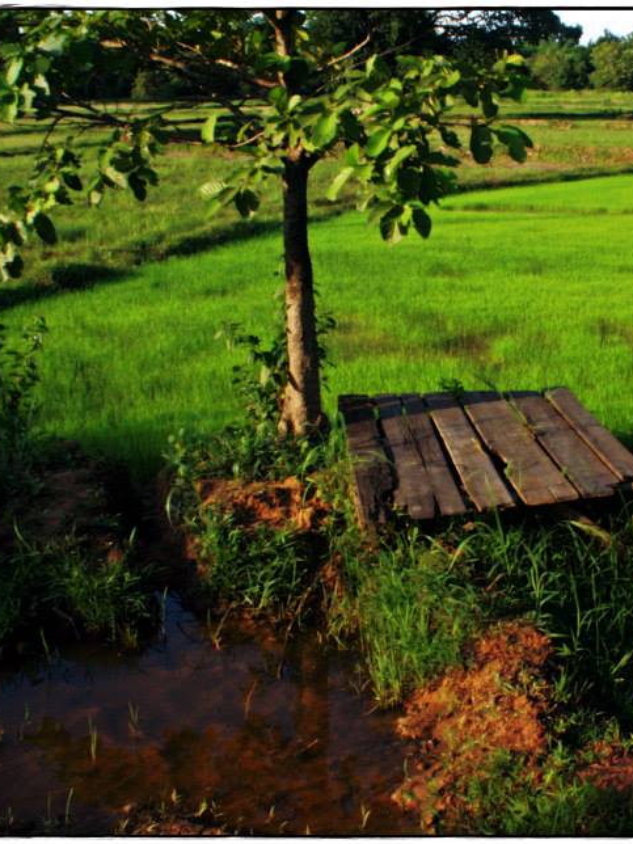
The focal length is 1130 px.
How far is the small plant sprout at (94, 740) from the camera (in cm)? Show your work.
Endpoints: (94, 721), (94, 763)
Real size ≈ 13.2 cm
Apparent size = 763 - 721 = 42 px
Distance = focal length * real size / apparent size = 1130 * 13.2 / 42 = 355.1 cm
